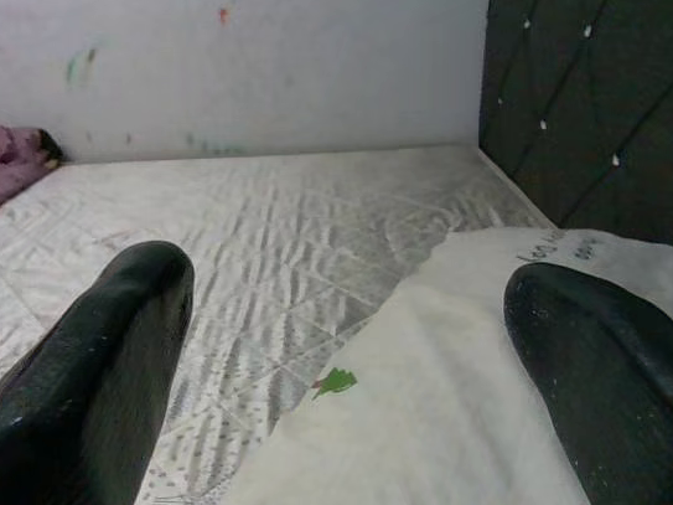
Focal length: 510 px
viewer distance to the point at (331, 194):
46 in
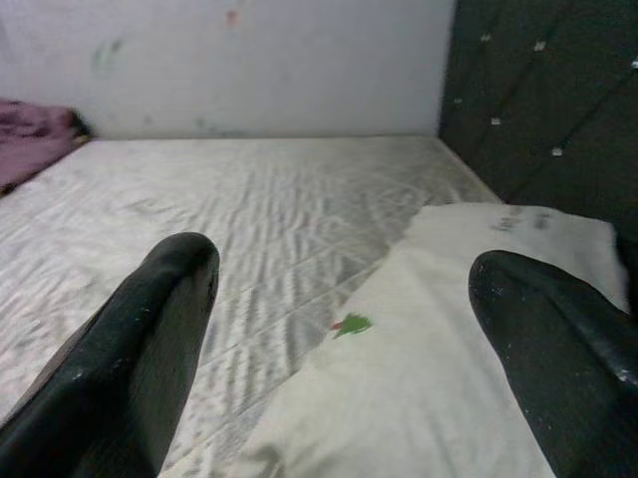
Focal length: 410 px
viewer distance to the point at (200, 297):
4 in
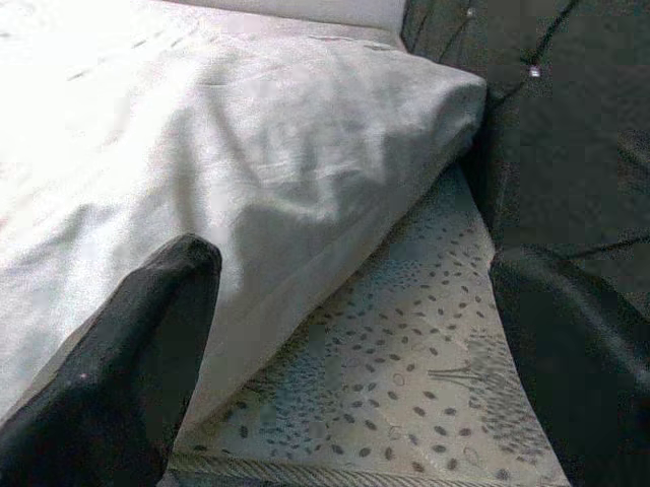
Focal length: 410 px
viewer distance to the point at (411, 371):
12 in
